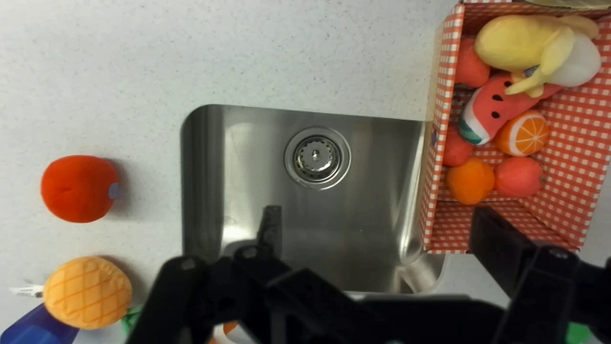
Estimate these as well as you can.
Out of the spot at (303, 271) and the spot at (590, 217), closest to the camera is the spot at (303, 271).
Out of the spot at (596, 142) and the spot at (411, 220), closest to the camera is the spot at (596, 142).
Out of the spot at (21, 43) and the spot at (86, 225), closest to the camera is the spot at (21, 43).
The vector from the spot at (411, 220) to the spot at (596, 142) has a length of 0.240 m.
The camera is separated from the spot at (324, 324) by 0.079 m.
